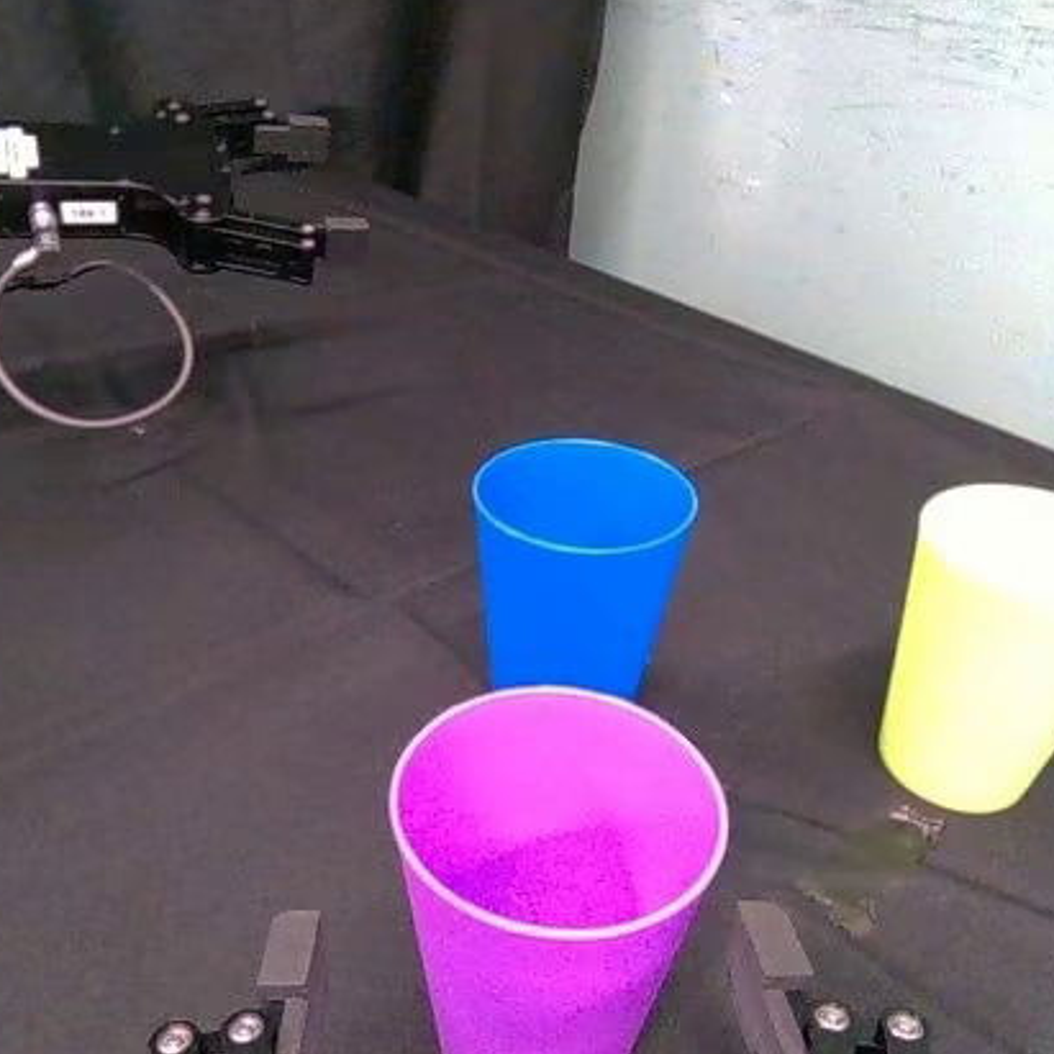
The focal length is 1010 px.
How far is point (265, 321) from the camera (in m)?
0.602
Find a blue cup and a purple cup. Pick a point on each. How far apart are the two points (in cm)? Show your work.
Blue cup: pixel (583, 519), depth: about 32.3 cm
Purple cup: pixel (560, 819), depth: about 23.6 cm
Difference in the image plane: about 8.0 cm
Depth difference = 32.3 - 23.6 = 8.7 cm
Total distance = sqrt(difference in the image plane^2 + depth difference^2) = sqrt(8.0^2 + 8.7^2) = 11.8 cm
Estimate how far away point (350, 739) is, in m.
0.321
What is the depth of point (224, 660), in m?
0.351
